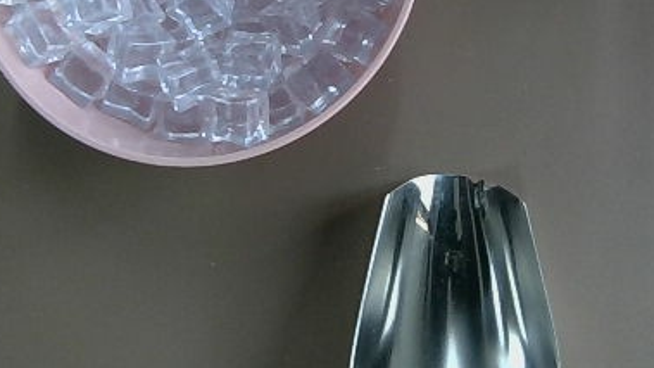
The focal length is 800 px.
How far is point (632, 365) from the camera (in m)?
0.401
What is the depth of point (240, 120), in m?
0.352
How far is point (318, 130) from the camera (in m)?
0.424
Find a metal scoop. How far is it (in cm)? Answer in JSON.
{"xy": [454, 365], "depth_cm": 37.8}
